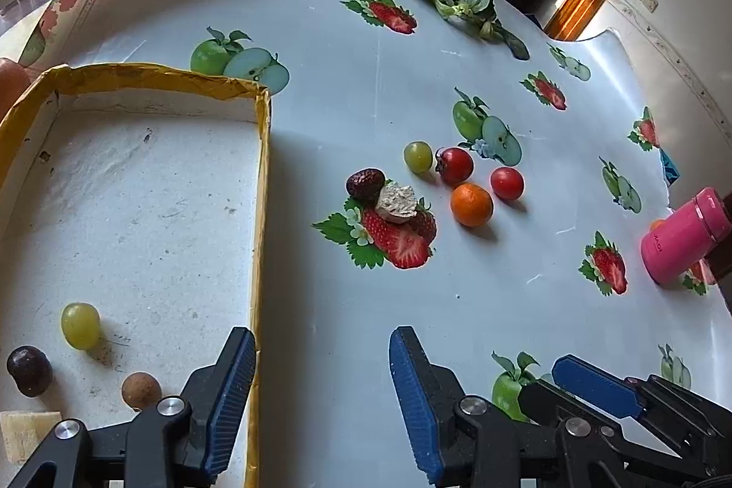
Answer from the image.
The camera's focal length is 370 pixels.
Query: If the photo were a map with north at the top, would the dark date be south of the green grape at (80, 325)?
Result: no
Query: If a ripple spread out evenly in all directions from the camera, which object would it pass second, the brown round fruit at (141, 391) or the dark date?
Result: the dark date
Query: Tracing a straight line with your finger from the dark date toward the brown round fruit at (141, 391), do you move left or right?
Result: left
Query: In this photo, which edge of the brown round fruit at (141, 391) faces toward the dark fruit at (29, 370): right or left?
Result: left
Query: Relative to the dark fruit at (29, 370), does the dark date belong to the background or the foreground of the shot?
Result: the background
Query: Rotate this picture by 180°. Which side is the dark date on relative to the dark fruit at (29, 370), left or right?
Result: left
